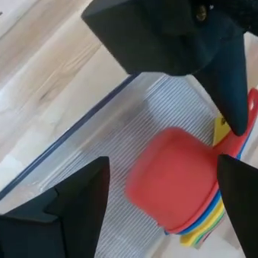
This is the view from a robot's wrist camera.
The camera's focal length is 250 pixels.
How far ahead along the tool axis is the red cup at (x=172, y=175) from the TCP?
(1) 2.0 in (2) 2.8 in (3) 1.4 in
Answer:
2
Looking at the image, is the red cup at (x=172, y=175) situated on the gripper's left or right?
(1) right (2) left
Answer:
1
